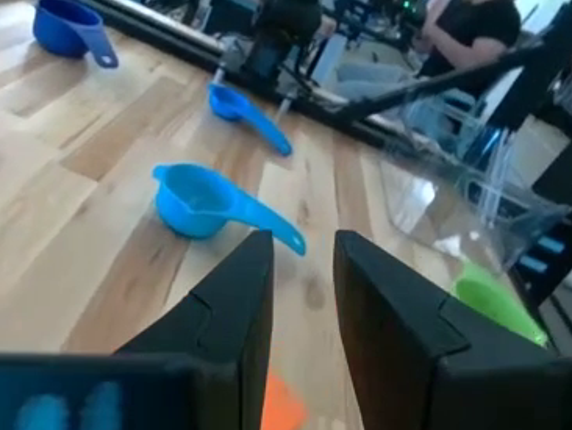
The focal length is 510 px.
Planning a pinch grasp: is the blue measuring cup near column 69, row 32 narrower than the 200 mm finger gap? Yes or no?
Yes
